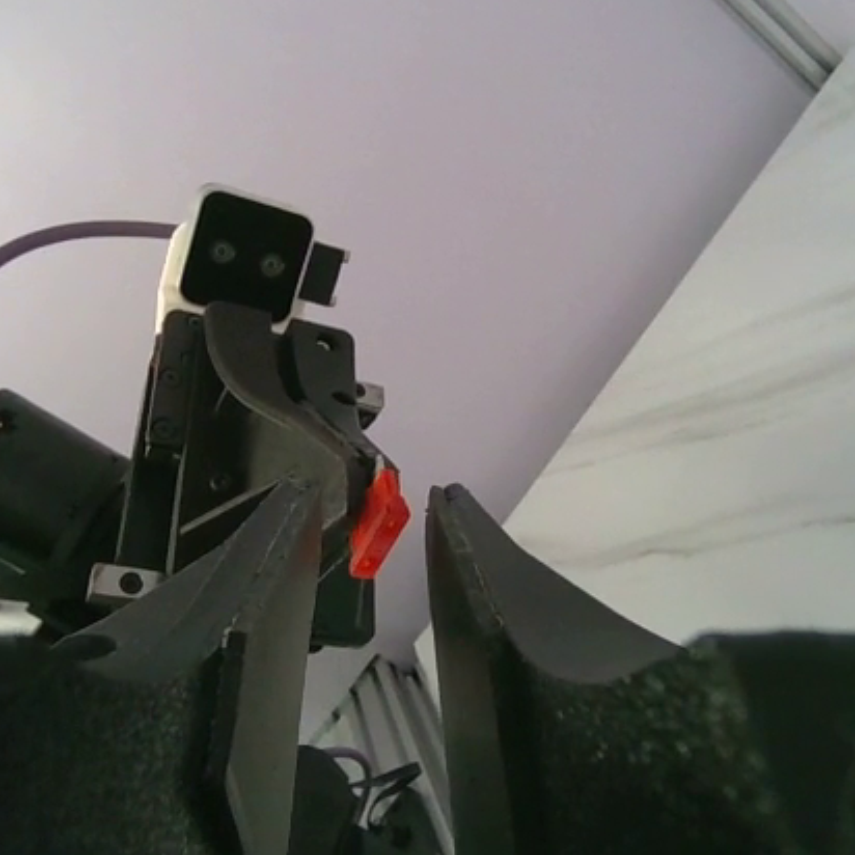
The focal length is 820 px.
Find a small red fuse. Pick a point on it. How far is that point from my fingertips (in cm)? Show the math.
Where the fingertips would meet: pixel (357, 501), depth ≈ 14.9 cm
Small red fuse: pixel (384, 519), depth ≈ 14.9 cm
Forward = object depth - fingertip depth = 14.9 - 14.9 = 0.0 cm
Right of the fingertips ≈ 0.5 cm
Down from the fingertips ≈ 0.4 cm
Straight-line distance = √(forward² + right² + down²) = √(0.0² + 0.5² + 0.4²) = 0.6 cm
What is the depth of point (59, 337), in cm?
72.4
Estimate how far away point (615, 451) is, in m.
0.675
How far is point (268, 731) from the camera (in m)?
0.087
